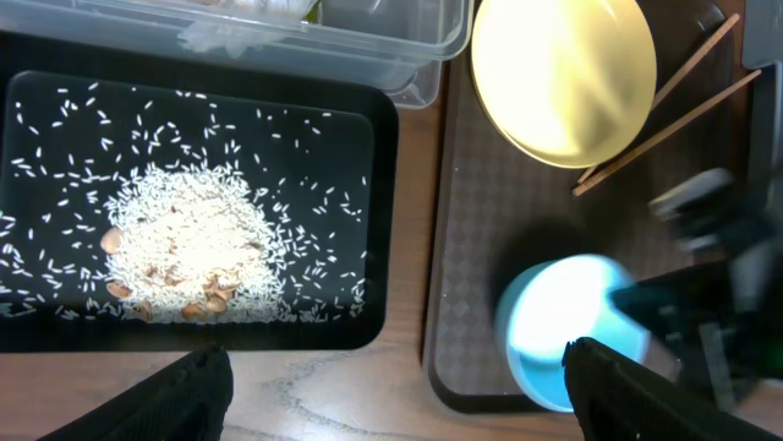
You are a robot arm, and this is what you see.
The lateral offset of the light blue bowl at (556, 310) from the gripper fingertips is 13.7 cm right.
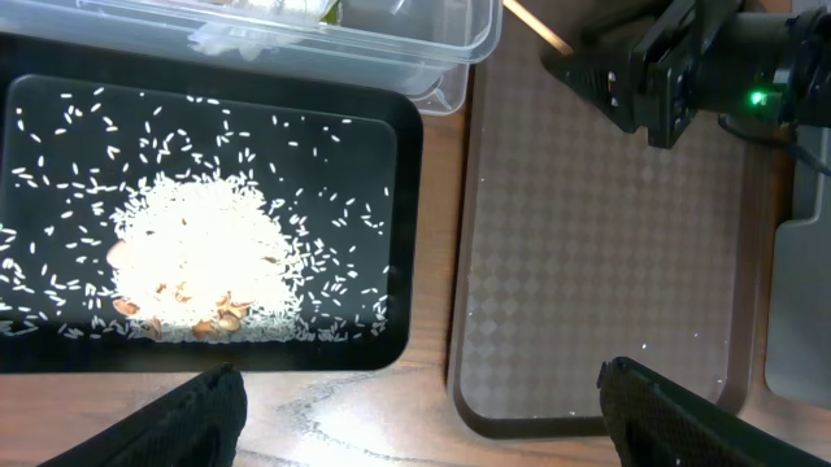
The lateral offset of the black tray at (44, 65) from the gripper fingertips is 23.0 cm left.
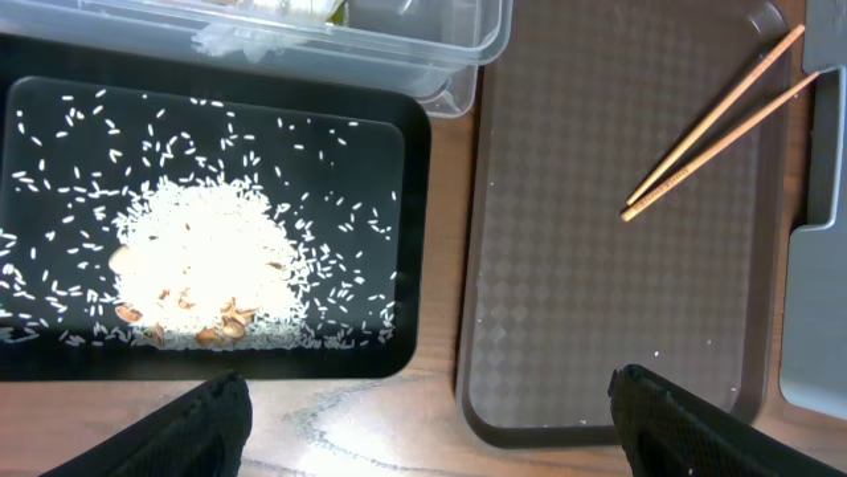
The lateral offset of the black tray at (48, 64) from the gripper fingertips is 22.6 cm left.
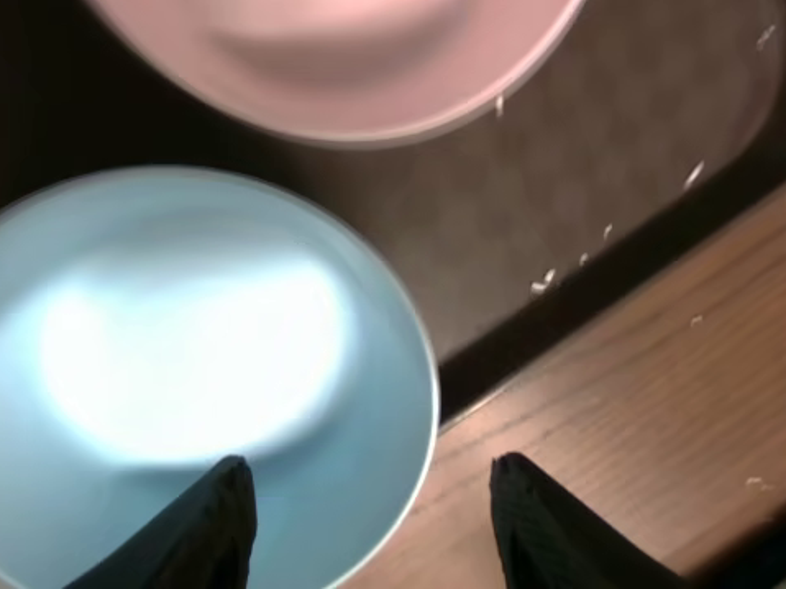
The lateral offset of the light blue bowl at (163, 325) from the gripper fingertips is 5.4 cm left.
